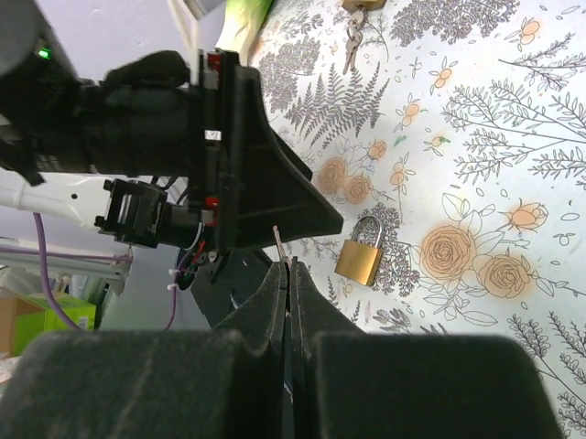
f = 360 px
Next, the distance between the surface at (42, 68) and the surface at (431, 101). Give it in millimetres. 263 mm
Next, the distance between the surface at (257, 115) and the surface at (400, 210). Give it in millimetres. 160 mm
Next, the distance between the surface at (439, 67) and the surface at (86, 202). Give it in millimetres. 405 mm
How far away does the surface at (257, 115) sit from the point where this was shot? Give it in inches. 6.9 in
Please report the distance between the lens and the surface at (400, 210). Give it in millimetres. 290 mm
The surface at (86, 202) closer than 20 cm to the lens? No
